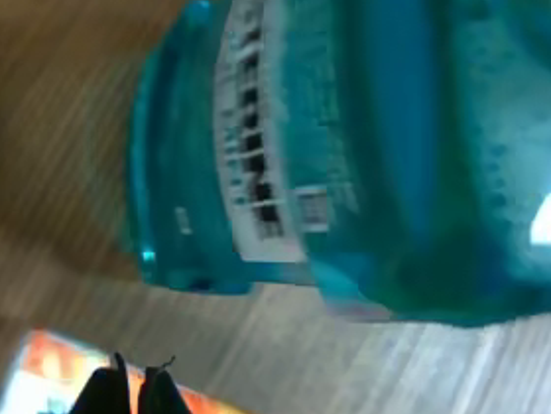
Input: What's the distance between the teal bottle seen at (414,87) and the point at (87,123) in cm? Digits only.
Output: 12.6
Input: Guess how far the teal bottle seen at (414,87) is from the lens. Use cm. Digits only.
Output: 7.6
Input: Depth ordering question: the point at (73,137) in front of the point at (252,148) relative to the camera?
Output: No
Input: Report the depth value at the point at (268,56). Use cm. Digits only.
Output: 10.0
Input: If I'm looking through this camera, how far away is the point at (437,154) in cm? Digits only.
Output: 7.7
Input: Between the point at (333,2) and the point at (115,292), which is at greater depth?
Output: point at (115,292)
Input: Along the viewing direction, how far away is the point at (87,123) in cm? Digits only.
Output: 18.1
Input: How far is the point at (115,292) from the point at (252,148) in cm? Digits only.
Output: 9.2
